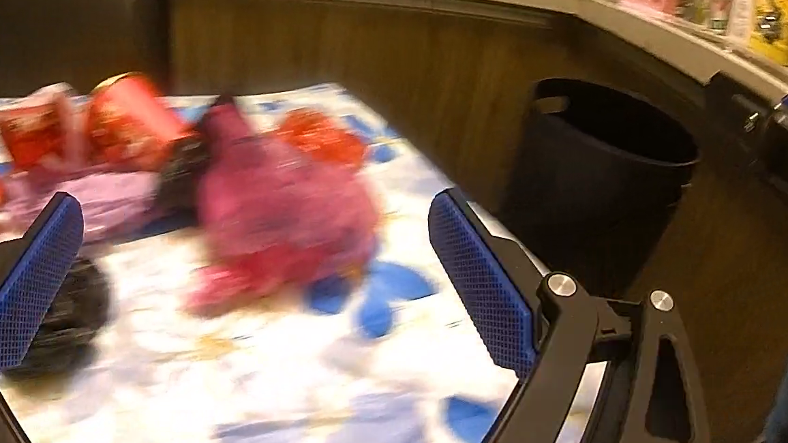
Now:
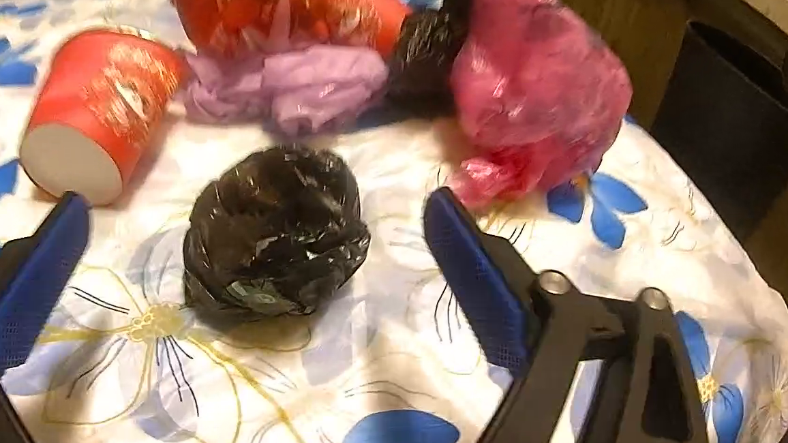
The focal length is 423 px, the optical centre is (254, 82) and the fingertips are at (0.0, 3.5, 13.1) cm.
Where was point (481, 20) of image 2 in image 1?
[217, 149]
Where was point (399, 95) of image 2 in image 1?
[185, 206]
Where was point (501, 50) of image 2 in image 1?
[230, 175]
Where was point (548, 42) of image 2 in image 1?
[261, 169]
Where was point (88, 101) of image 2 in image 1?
out of view
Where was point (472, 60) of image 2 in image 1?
[211, 184]
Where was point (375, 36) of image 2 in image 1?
[157, 157]
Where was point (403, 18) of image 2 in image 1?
[174, 142]
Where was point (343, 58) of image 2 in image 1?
[114, 182]
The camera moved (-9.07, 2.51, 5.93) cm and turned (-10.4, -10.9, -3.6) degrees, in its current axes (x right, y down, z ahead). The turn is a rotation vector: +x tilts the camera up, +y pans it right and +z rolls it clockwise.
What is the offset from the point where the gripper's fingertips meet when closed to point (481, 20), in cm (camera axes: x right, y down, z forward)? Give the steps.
Match in image 1: (217, 149)
Lens distortion: too large to triangulate
Depth ≈ 19.2 cm
Right of the camera ≈ 11.6 cm
Down from the camera ≈ -3.2 cm
From the fingertips = (right, down, depth) - fingertips = (11.6, -3.2, 19.2) - (0.0, 3.5, 13.1) = (11.6, -6.7, 6.1) cm
If I closed now, would that point be between the fingertips? no
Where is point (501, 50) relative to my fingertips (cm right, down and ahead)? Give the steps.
Match in image 1: (230, 175)
Lens distortion: too large to triangulate
Depth ≈ 18.0 cm
Right of the camera ≈ 12.0 cm
Down from the camera ≈ -1.5 cm
From the fingertips = (right, down, depth) - fingertips = (12.0, -1.5, 18.0) - (0.0, 3.5, 13.1) = (12.0, -5.0, 4.9) cm
If I closed now, would that point be between the fingertips? no
